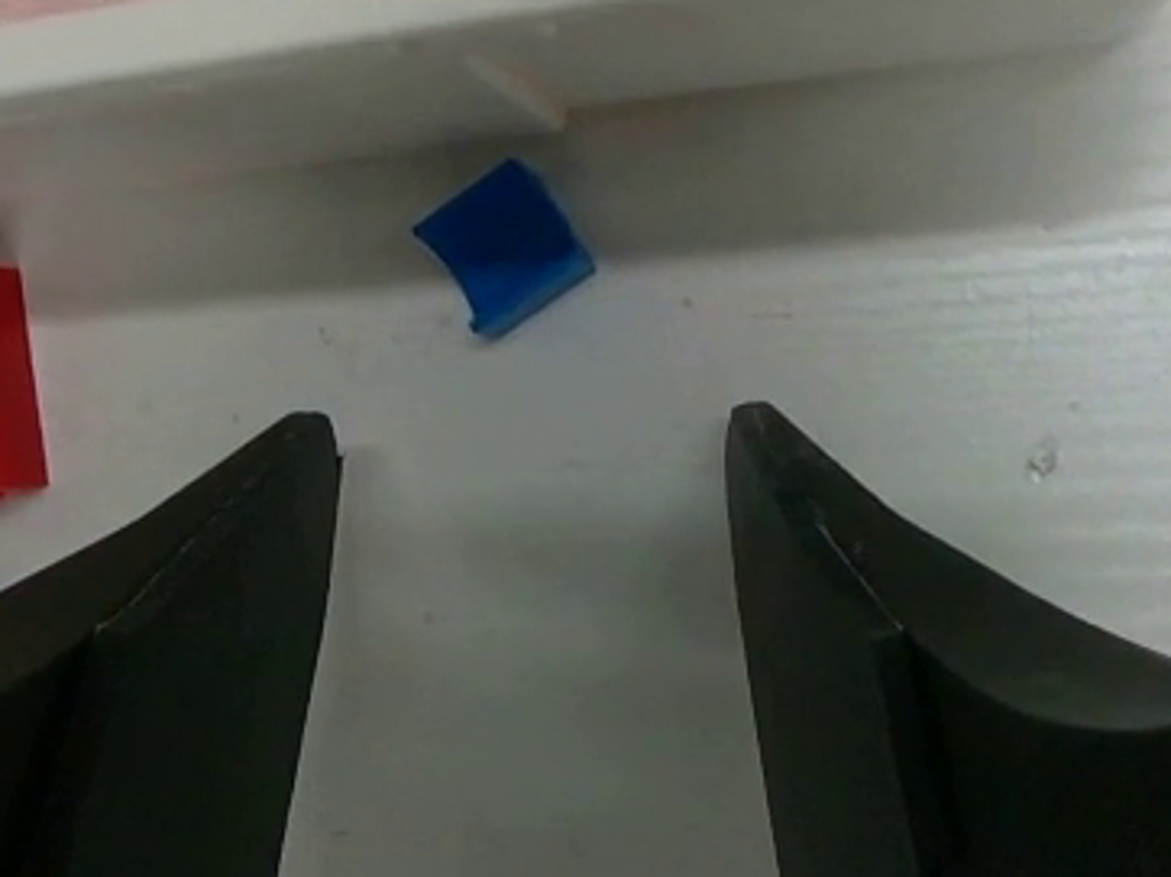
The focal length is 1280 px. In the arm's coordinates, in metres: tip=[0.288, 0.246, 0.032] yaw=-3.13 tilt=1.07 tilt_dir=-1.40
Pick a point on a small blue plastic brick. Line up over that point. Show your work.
Small blue plastic brick: pixel (499, 237)
Where the gripper would land: (559, 440)
Gap right in the image ≈ -0.005 m
Gap up in the image ≈ 0.024 m
Image right, in the arm's axes = (cos(yaw), sin(yaw)) = (cos(-3.13), sin(-3.13)) = (-1.000, -0.012)
Image up, in the arm's axes = (-sin(yaw), cos(yaw)) = (0.012, -1.000)
Move = gap right × image right + gap up × image up = -0.005 × (-1.000, -0.012) + 0.024 × (0.012, -1.000) = (0.005, -0.024) m
Goal = tip + move = (0.288, 0.246) + (0.005, -0.024) = (0.293, 0.222) m
Distance to move = √(0.005² + (-0.024)²) = 0.025 m
Lined up already (within 0.02 m)? 0.025 ≥ 0.02, so no
